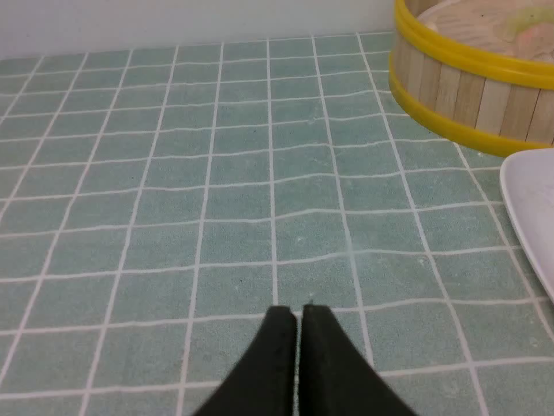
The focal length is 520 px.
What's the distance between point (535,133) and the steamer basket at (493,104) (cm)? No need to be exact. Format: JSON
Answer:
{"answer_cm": 3}
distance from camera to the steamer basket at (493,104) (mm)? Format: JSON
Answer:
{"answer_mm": 364}
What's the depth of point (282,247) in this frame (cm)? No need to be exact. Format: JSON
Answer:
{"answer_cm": 33}
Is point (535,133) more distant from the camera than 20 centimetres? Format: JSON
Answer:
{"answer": true}
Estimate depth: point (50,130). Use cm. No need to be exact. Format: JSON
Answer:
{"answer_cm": 45}
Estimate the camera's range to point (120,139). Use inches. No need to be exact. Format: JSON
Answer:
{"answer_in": 17}
